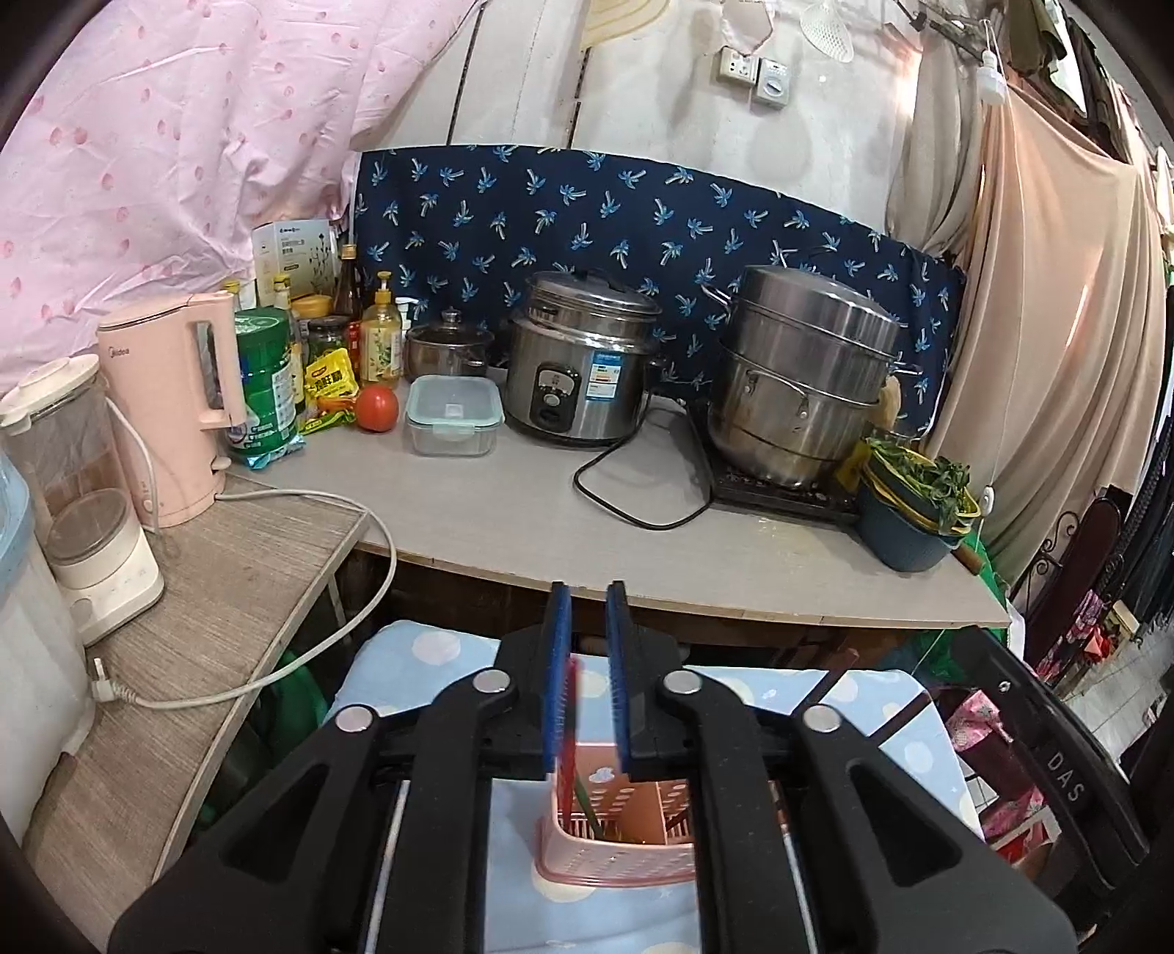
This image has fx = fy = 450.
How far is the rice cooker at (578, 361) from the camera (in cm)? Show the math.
Actual size ≈ 22.6 cm
Edges: (510, 349), (647, 374)
Size in the image = sqrt((647 - 510)^2 + (374 - 349)^2) = 139 px
Depth = focal length * actual size / size in the image = 450 * 22.6 / 139 = 73.2 cm
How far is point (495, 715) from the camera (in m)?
0.070
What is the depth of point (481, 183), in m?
0.775
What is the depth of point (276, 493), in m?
0.447
